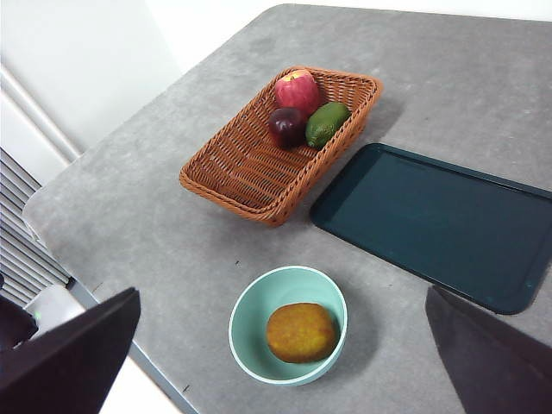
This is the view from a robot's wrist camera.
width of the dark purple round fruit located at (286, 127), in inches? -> 2.2
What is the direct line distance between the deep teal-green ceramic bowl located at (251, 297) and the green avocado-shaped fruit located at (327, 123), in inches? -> 10.5
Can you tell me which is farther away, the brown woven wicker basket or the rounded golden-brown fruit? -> brown woven wicker basket
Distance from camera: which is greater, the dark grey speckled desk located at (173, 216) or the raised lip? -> dark grey speckled desk
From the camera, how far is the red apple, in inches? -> 23.5
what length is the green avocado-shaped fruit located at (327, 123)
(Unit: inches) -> 3.0
